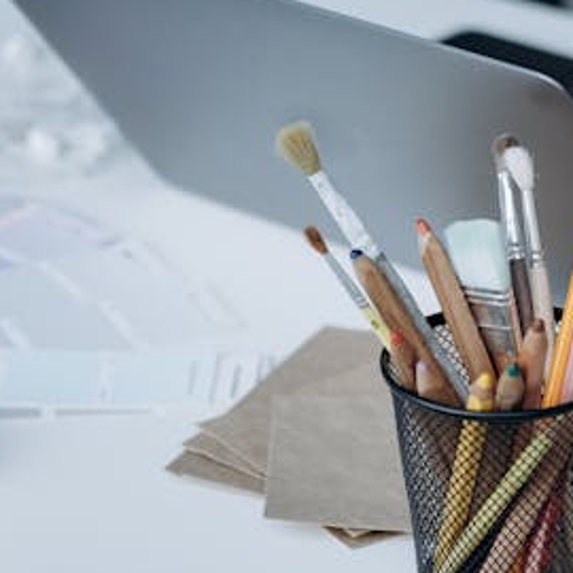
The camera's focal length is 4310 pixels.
Depth of the mesh pencil cup seen at [499, 506] from the viewer?
A) 228 centimeters
B) 127 centimeters
C) 408 centimeters

B) 127 centimeters

Depth of the paintbrush seen at [361, 245] from the viewer?
A) 28 centimeters
B) 274 centimeters
C) 128 centimeters
D) 60 centimeters

C) 128 centimeters

Depth of the silver laptop from the viewer?
A) 73 centimeters
B) 140 centimeters

B) 140 centimeters

Depth of the kraft paper envelope seen at [372, 480] from the viewer?
A) 35 centimeters
B) 69 centimeters
C) 137 centimeters

C) 137 centimeters

Depth of the spot at pixel [251, 461] from the viewer?
A) 79 centimeters
B) 243 centimeters
C) 139 centimeters

C) 139 centimeters

Depth of the spot at pixel [164, 170] from the viewer?
A) 160 centimeters
B) 649 centimeters
C) 1309 centimeters
D) 322 centimeters

A) 160 centimeters

